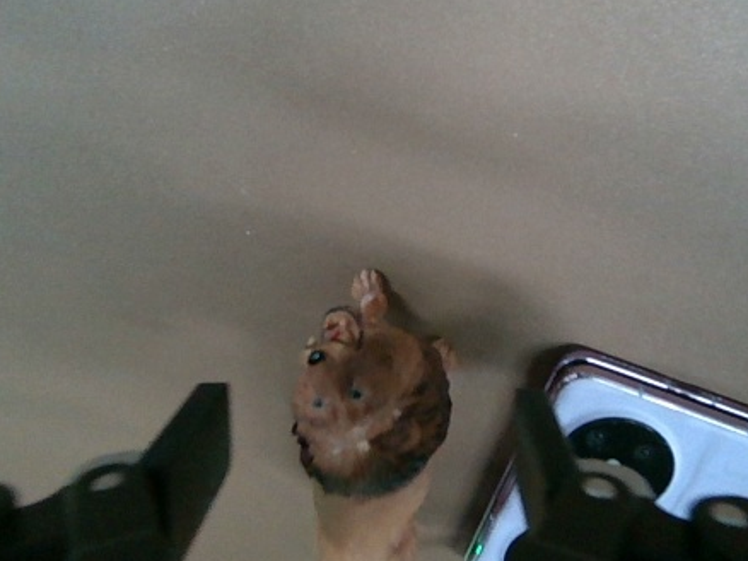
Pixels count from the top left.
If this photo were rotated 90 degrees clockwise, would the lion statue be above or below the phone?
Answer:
above
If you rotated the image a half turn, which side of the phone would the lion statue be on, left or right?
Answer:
right
